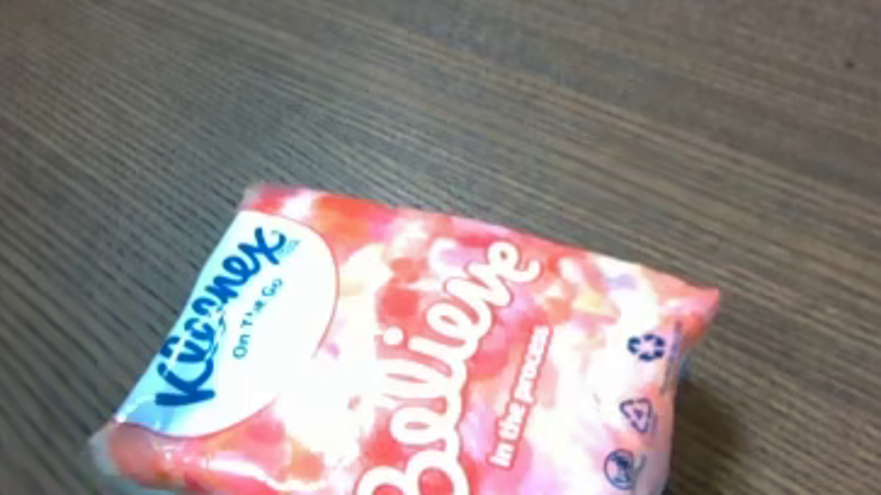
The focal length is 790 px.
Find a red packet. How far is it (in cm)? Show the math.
Pixel: (399, 399)
Edge pixels: (179, 322), (666, 479)
Apparent span = sqrt((666 - 179)^2 + (479 - 322)^2) = 512 px
Actual span ≈ 6.6 cm
Distance from the camera = focal length * actual span / apparent span = 790 * 6.6 / 512 = 10.2 cm
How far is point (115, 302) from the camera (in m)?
0.152
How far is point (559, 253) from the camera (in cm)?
10.9
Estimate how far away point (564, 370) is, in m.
0.097
